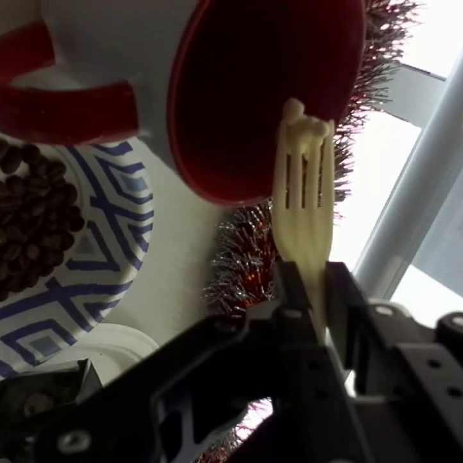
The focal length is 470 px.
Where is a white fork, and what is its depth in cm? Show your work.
Position in the image: (303, 225)
Edge pixels: (271, 216), (333, 219)
Size in the image = sqrt((333 - 271)^2 + (219 - 216)^2) = 62 px
Real size: about 2.2 cm
Distance from the camera = focal length * real size / size in the image = 470 * 2.2 / 62 = 16.7 cm
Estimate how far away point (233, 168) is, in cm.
19.8
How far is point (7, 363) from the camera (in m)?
0.24
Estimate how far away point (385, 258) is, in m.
0.45
